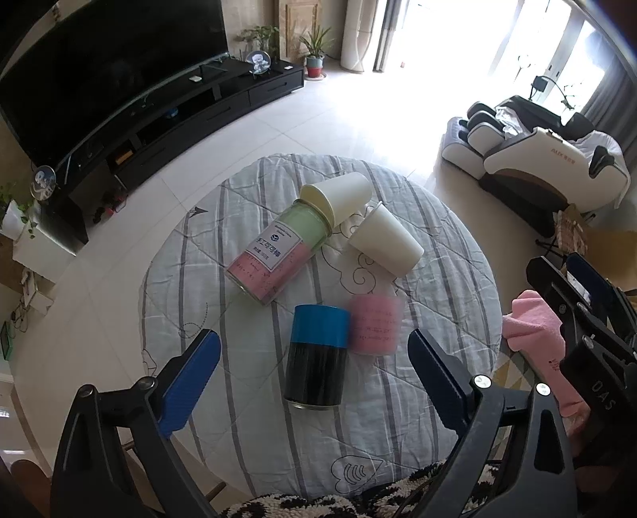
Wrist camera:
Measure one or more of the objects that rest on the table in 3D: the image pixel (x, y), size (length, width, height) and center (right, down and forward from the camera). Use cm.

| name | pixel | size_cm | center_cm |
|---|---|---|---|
| pink cup | [375, 323] | [6.8, 6.1, 5.5] | [6.6, 8.3, 28.5] |
| white paper cup | [380, 236] | [8.9, 5.4, 6.6] | [9.0, -1.4, 32.3] |
| white paper cup | [337, 198] | [9.4, 6.8, 7.0] | [2.8, -8.6, 34.7] |

